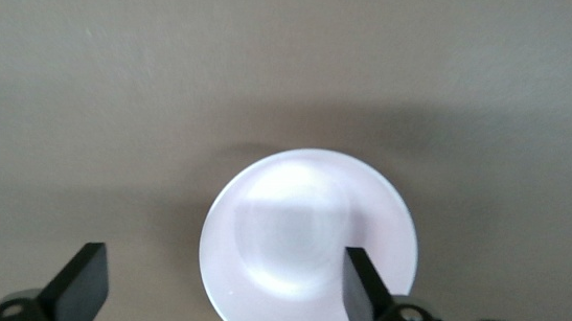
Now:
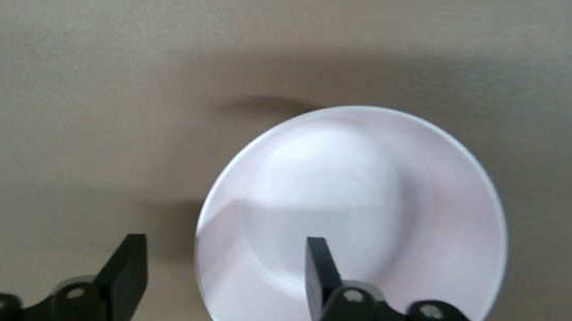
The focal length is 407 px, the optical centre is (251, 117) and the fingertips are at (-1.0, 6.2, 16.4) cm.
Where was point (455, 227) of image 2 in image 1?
[386, 242]
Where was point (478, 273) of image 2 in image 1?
[400, 273]
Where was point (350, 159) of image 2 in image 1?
[314, 189]
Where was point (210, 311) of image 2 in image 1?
[207, 293]
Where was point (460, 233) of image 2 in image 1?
[390, 247]
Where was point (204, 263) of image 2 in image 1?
[203, 259]
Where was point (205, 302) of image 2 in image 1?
[203, 287]
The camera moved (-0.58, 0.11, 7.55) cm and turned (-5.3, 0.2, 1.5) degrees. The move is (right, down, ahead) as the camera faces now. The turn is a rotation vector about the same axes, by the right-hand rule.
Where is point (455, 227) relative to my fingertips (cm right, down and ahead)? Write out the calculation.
Match in image 1: (386, 242)
Lens distortion: small
With the camera's turn undone = (386, 242) rotated by (5.3, -0.2, -1.5) degrees = (384, 198)
Disparity in x = 384 - 455 = -71 px
Pixels from centre = 384 - 251 = 133 px
Depth = (focal length · move right - pixels from centre · move ahead) / disparity = (407 · (-0.58) - 133 · 7.55) / (-71) = (-236.06 - 1004.15) / (-71) = -1240.21 / (-71) = 17.5 cm
Right of the camera = (x - centre x) · depth / focal length = (455 - 251) · 17.5 / 407 = 8.8 cm
Down from the camera = (y - centre y) · depth / focal length = (227 - 117) · 17.5 / 407 = 4.7 cm
From the fingertips = (right, down, depth) - fingertips = (8.8, 4.7, 17.5) - (-1.0, 6.2, 16.4) = (9.8, -1.5, 1.1) cm
Would the fingertips close on that exact spot? no
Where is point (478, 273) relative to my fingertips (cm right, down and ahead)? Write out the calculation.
Match in image 1: (400, 273)
Lens distortion: small
With the camera's turn undone = (400, 273) rotated by (5.3, -0.2, -1.5) degrees = (397, 227)
Disparity in x = 397 - 478 = -81 px
Pixels from centre = 397 - 251 = 146 px
Depth = (focal length · move right - pixels from centre · move ahead) / disparity = (407 · (-0.58) - 146 · 7.55) / (-81) = (-236.06 - 1102.3) / (-81) = -1338.36 / (-81) = 16.5 cm
Right of the camera = (x - centre x) · depth / focal length = (478 - 251) · 16.5 / 407 = 9.2 cm
Down from the camera = (y - centre y) · depth / focal length = (273 - 117) · 16.5 / 407 = 6.3 cm
From the fingertips = (right, down, depth) - fingertips = (9.2, 6.3, 16.5) - (-1.0, 6.2, 16.4) = (10.2, 0.1, 0.1) cm
Would the fingertips close on that exact spot? no
